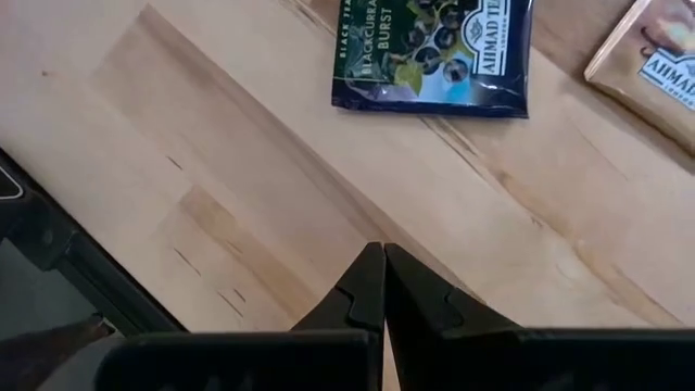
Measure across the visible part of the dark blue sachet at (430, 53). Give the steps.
Real size ≈ 7.5 cm
Edge pixels: (335, 49), (527, 59)
Apparent size = √((527 − 335)² + (59 − 49)²) = 192 px
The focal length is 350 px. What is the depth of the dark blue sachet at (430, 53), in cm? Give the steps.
Distance from the camera = focal length × real size / apparent size = 350 × 7.5 / 192 = 13.7 cm
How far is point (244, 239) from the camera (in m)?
0.145
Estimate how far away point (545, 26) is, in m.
0.135
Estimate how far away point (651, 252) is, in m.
0.131
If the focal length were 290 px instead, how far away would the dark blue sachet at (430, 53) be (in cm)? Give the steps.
Distance from the camera = focal length × real size / apparent size = 290 × 7.5 / 192 = 11.3 cm
